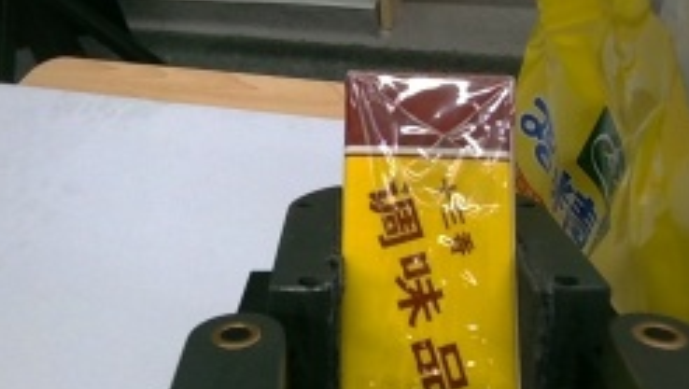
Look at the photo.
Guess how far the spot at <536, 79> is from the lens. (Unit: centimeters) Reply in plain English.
In this image, the depth of the spot at <536, 79> is roughly 17.8 cm.
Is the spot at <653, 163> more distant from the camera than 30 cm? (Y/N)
N
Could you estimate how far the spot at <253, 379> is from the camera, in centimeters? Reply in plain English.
The distance between the lens and the spot at <253, 379> is 6.3 cm.
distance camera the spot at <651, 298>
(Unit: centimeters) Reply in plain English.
The spot at <651, 298> lies at roughly 11.1 cm from the camera.
